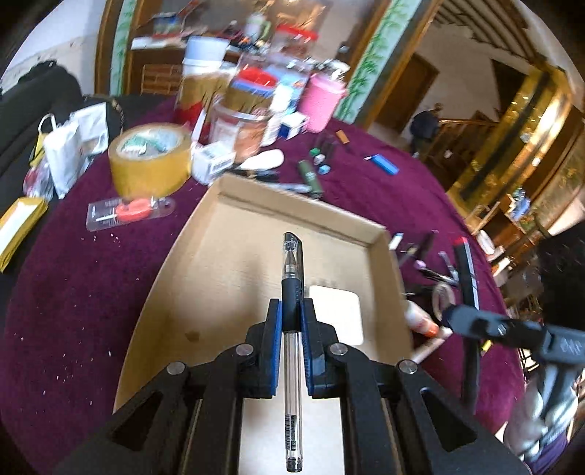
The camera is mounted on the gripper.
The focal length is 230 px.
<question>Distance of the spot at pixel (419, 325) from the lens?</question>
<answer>approx. 21.5 centimeters</answer>
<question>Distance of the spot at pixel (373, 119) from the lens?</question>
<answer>approx. 115.3 centimeters</answer>
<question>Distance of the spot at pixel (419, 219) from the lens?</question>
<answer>approx. 41.7 centimeters</answer>
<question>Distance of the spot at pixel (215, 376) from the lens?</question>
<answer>approx. 6.2 centimeters</answer>
